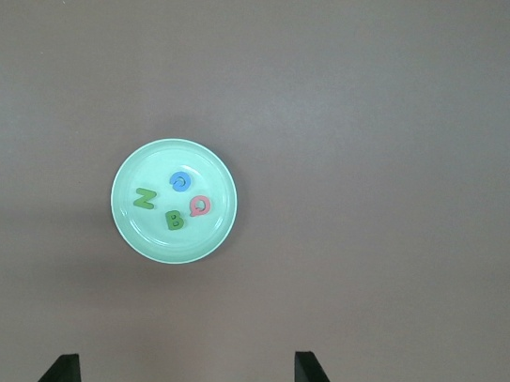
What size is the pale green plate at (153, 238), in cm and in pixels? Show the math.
Physical size ~ 19.8 cm
Edges: (111, 201), (237, 201)
Apparent size = 237 - 111 = 126 px
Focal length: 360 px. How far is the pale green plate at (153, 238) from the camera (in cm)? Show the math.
Depth = focal length * physical size / apparent size = 360 * 19.8 / 126 = 56.6 cm
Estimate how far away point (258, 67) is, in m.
0.556
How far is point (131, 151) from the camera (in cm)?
58.4
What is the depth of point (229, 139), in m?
0.578
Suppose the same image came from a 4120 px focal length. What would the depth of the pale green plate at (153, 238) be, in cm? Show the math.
Depth = focal length * physical size / apparent size = 4120 * 19.8 / 126 = 647.4 cm
